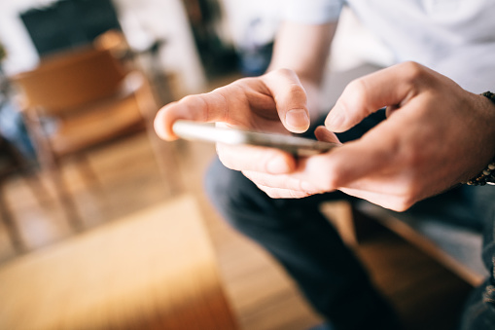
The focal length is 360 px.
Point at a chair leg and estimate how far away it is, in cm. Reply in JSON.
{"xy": [65, 200], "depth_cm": 154.0}
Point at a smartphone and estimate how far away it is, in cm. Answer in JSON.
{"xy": [250, 137], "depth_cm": 31.1}
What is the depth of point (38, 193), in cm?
179.2
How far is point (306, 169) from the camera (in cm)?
35.2
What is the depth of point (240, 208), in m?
0.64
